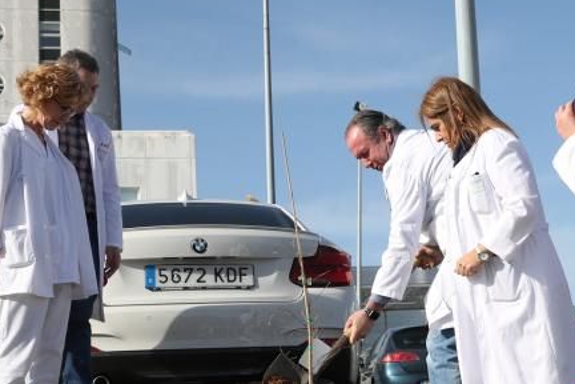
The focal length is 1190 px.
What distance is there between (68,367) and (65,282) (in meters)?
1.10

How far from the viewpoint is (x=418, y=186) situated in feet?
19.1

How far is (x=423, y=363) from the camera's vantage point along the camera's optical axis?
43.9 ft

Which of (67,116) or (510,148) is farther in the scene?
(67,116)

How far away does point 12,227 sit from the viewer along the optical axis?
5.91 meters

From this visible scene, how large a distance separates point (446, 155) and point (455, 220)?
2.47ft

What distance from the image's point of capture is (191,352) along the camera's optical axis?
7.17m

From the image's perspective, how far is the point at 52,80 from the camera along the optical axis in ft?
19.7

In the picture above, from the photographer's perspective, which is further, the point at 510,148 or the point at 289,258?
the point at 289,258

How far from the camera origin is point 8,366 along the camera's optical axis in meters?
5.88

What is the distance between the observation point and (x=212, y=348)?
718cm

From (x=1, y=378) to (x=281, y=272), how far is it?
2074mm

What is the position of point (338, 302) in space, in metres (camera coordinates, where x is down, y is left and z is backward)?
(0.70, -0.33, -7.55)

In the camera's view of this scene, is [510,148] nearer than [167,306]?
Yes

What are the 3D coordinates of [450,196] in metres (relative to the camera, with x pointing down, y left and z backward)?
(0.02, -0.71, -5.17)

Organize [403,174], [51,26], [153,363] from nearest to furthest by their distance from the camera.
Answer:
[403,174] → [153,363] → [51,26]

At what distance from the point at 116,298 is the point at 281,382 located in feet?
4.07

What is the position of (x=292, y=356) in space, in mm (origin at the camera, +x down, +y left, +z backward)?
(1008, -29, -7276)

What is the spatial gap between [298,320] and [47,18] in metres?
77.4

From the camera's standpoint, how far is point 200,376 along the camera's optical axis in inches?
284

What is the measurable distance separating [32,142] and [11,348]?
1.02 meters

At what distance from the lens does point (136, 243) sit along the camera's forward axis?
7.33m

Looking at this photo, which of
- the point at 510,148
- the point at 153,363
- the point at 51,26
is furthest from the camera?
the point at 51,26
